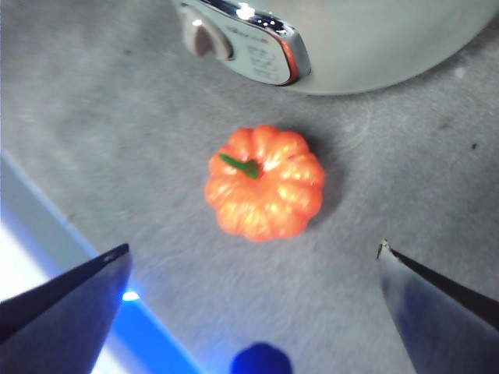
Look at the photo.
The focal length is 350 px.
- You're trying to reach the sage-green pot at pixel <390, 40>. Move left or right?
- Hmm, right.
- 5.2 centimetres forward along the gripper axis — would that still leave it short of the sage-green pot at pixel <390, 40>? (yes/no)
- Yes.
